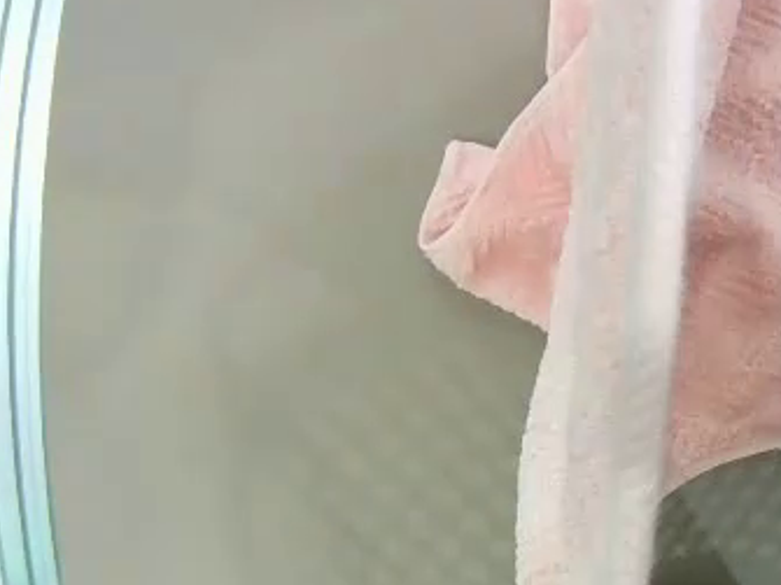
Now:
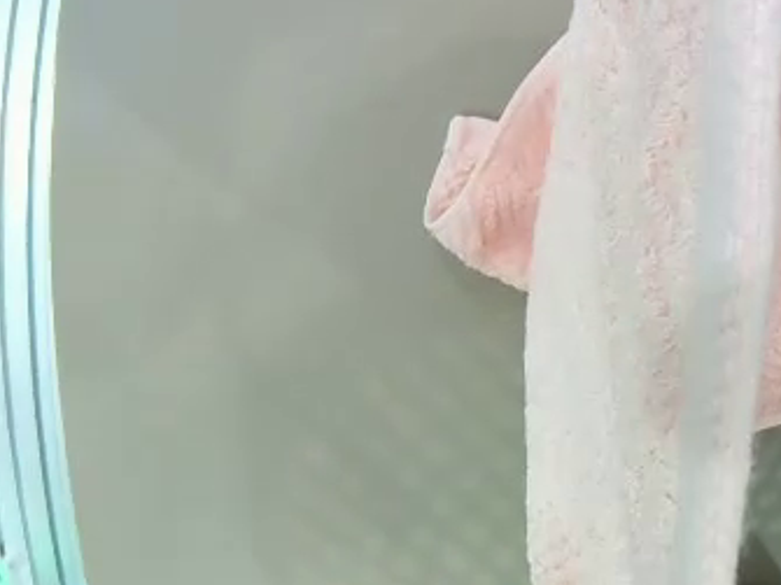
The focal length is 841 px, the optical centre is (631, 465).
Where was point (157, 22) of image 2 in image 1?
[155, 37]
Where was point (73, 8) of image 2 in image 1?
[73, 18]
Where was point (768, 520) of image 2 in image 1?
[729, 539]
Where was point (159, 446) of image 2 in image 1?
[142, 454]
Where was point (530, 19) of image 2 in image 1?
[517, 52]
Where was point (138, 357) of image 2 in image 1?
[124, 366]
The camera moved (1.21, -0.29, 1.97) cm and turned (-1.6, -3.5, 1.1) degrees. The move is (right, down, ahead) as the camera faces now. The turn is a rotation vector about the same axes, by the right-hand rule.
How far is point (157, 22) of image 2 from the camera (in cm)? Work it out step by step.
Same point in image 1: (155, 37)
Lens distortion: too large to triangulate
Depth by eye ~ 36.4 cm
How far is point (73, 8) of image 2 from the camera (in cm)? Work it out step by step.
Same point in image 1: (73, 18)
Lens distortion: too large to triangulate
Depth by eye ~ 34.9 cm
